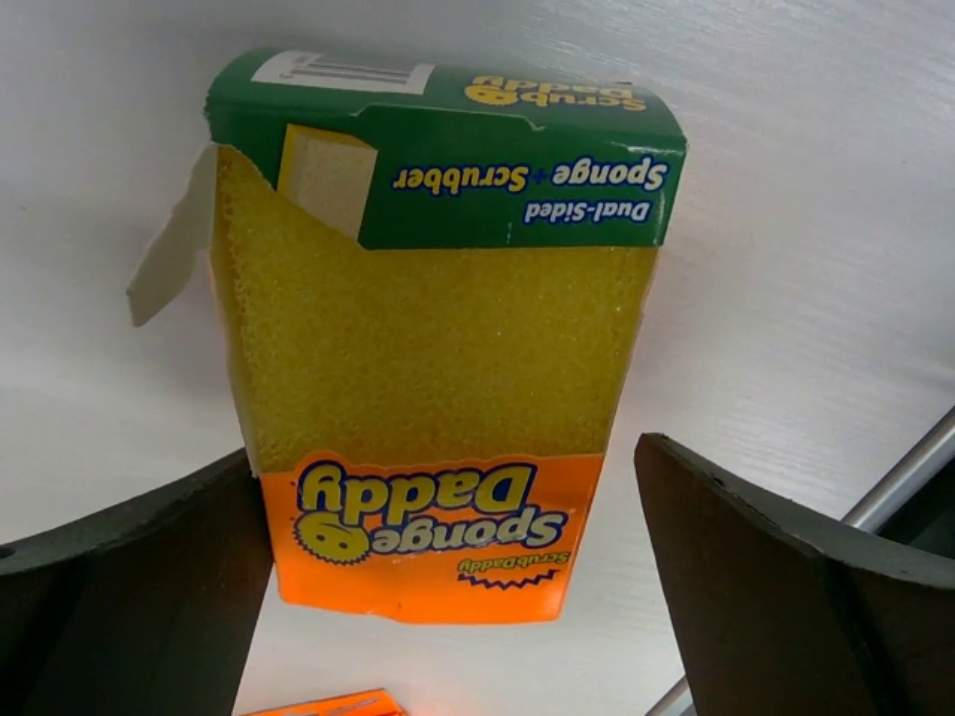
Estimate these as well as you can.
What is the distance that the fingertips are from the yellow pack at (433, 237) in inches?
2.8 in

